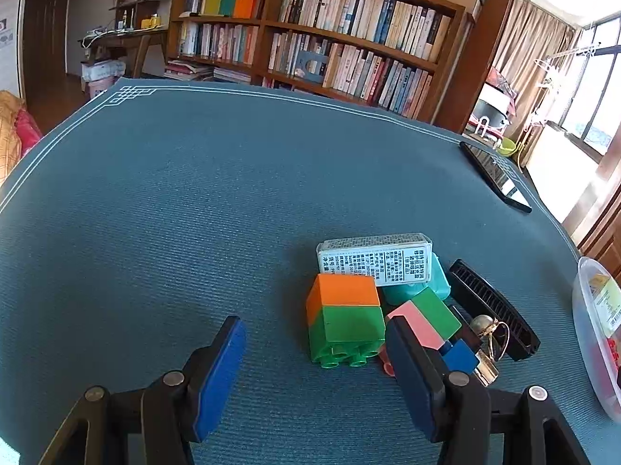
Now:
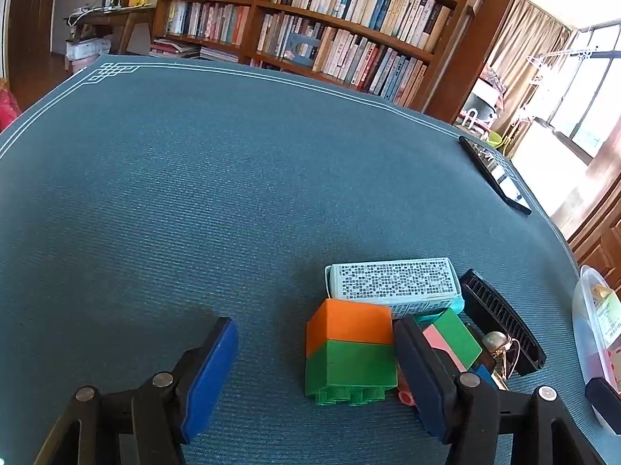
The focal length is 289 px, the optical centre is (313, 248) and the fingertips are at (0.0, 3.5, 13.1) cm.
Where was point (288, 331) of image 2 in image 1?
[288, 305]
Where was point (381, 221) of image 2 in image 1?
[373, 218]
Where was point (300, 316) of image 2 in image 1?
[299, 292]
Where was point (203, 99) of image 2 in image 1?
[216, 118]
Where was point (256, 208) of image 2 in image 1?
[261, 209]
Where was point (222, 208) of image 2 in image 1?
[231, 210]
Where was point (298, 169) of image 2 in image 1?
[298, 177]
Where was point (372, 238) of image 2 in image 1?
[365, 233]
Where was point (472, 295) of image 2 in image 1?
[459, 282]
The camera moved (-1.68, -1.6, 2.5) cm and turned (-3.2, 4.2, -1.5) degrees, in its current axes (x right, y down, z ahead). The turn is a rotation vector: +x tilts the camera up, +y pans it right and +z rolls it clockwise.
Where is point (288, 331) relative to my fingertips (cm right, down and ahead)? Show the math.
Same point in image 1: (288, 305)
Lens distortion: small
With the camera's turn undone = (288, 305) rotated by (3.2, -4.2, 1.5) degrees = (266, 288)
Shift in y = 288 - 331 = -43 px
Pixels from centre = 288 - 248 = 40 px
Depth = (focal length × move down - pixels from centre × move ahead) / shift = (289 × (-1.6) - 40 × 2.5) / (-43) = (-462.4 - 100) / (-43) = -562.4 / (-43) = 13.1 cm
Right of the camera ≈ -1.2 cm
Down from the camera ≈ 3.9 cm
Offset = (right, down, depth) - fingertips = (-1.2, 3.9, 13.1) - (0.0, 3.5, 13.1) = (-1.2, 0.4, 0.0) cm
Between the fingers? yes
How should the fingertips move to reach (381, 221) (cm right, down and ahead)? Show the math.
Same point in image 1: (373, 218)
Lens distortion: small
With the camera's turn undone = (373, 218) rotated by (3.2, -4.2, 1.5) degrees = (353, 203)
Shift in x = 353 - 381 = -28 px
Pixels from centre = 353 - 313 = 40 px
Depth = (focal length × move right - pixels from centre × move ahead) / shift = (289 × (-1.68) - 40 × 2.5) / (-28) = (-485.52 - 100) / (-28) = -585.52 / (-28) = 20.9 cm
Right of the camera = (x - centre x) × depth / focal length = (381 - 313) × 20.9 / 289 = 4.9 cm
Down from the camera = (y - centre y) × depth / focal length = (221 - 248) × 20.9 / 289 = -2.0 cm
Offset = (right, down, depth) - fingertips = (4.9, -2.0, 20.9) - (0.0, 3.5, 13.1) = (4.9, -5.5, 7.8) cm
Between the fingers? no
